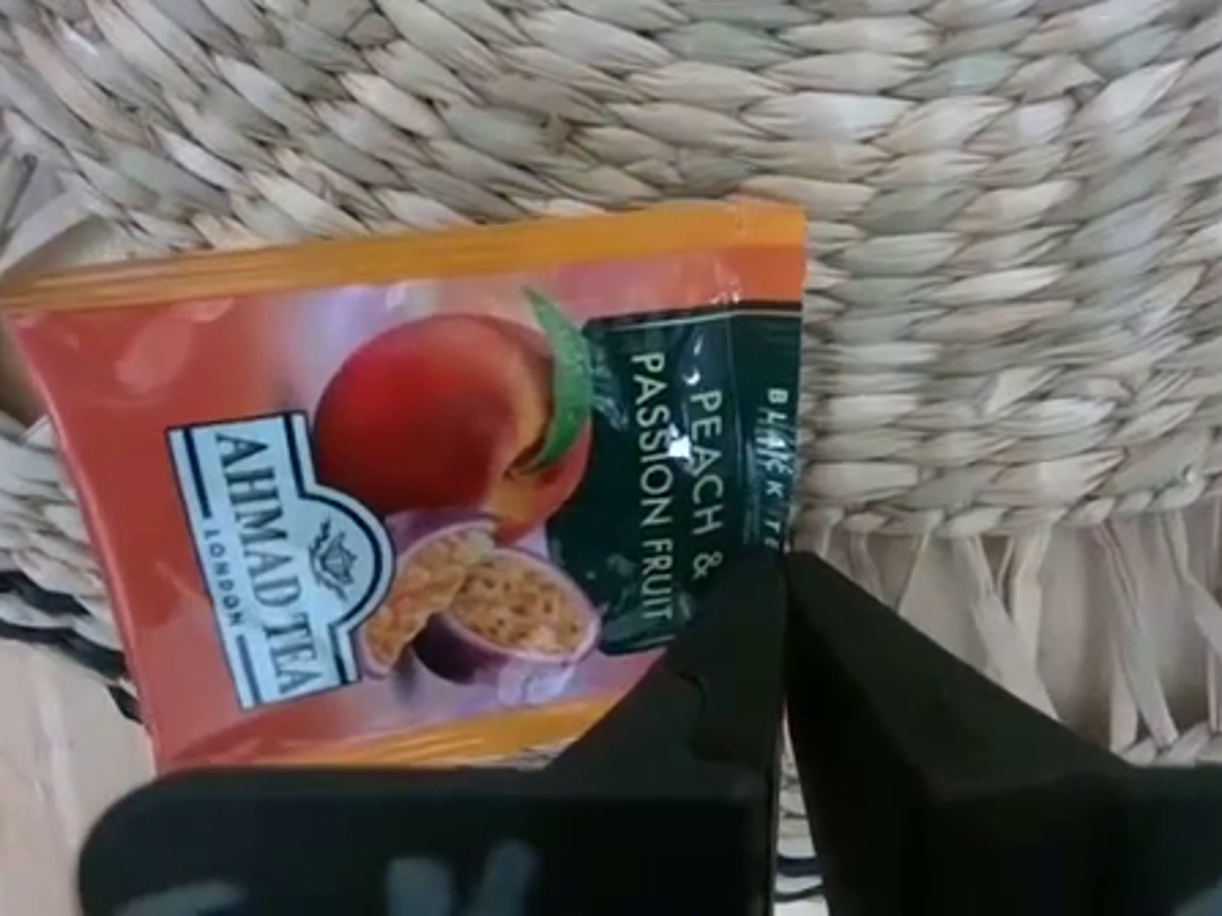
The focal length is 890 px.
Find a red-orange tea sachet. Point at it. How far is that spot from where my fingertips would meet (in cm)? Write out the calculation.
Where the fingertips would meet: pixel (784, 581), depth ≈ 10.9 cm
Red-orange tea sachet: pixel (364, 523), depth ≈ 9.2 cm
Forward = object depth − fingertip depth = 9.2 − 10.9 = -1.7 cm
Right of the fingertips ≈ -4.5 cm
Down from the fingertips ≈ -0.9 cm
Straight-line distance = √(forward² + right² + down²) = √((-1.7)² + (-4.5)² + (-0.9)²) = 4.9 cm
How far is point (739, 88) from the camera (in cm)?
9.5
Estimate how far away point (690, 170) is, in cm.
9.8
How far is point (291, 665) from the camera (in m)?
0.094
